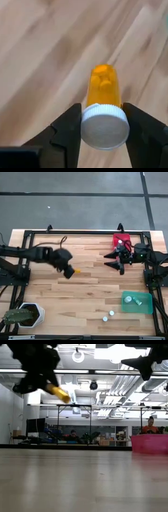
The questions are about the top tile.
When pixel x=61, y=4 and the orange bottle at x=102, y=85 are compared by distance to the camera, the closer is the orange bottle at x=102, y=85.
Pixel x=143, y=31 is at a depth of 14.2 inches.
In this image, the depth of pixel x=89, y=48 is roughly 11.9 inches.
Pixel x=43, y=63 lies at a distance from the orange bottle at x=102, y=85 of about 6.8 inches.
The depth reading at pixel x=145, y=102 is 13.5 inches.
